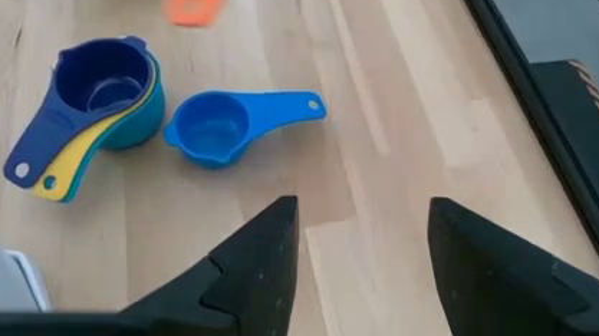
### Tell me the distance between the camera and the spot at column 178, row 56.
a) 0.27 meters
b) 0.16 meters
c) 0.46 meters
c) 0.46 meters

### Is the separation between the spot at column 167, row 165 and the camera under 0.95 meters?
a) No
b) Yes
b) Yes

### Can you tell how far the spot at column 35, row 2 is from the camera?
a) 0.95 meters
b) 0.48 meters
b) 0.48 meters

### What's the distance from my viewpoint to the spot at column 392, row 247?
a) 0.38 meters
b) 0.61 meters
a) 0.38 meters

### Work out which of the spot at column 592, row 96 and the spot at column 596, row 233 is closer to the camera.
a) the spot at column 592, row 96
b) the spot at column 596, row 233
b) the spot at column 596, row 233

